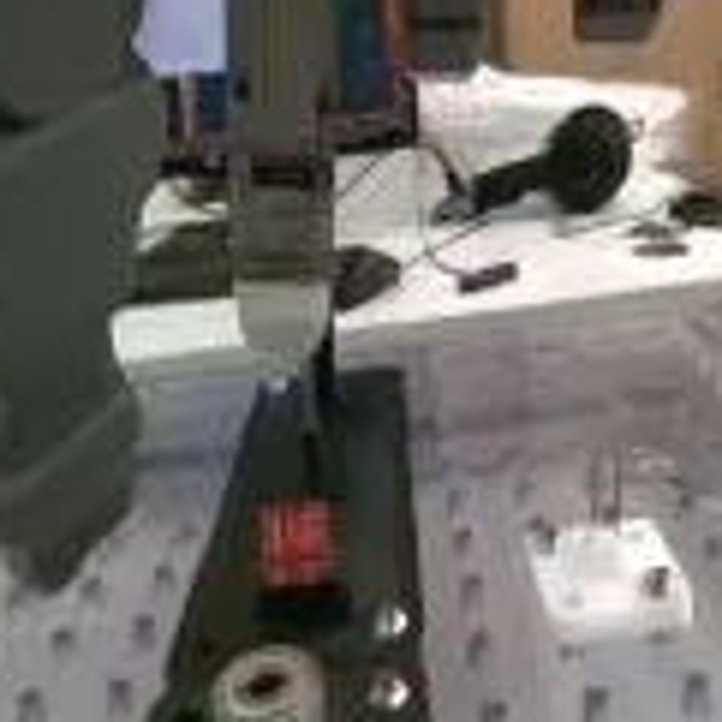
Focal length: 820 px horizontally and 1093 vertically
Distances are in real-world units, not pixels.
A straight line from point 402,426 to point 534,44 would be 2.25 m long.
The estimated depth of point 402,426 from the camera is 0.33 m.
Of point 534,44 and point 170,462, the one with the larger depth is point 534,44.
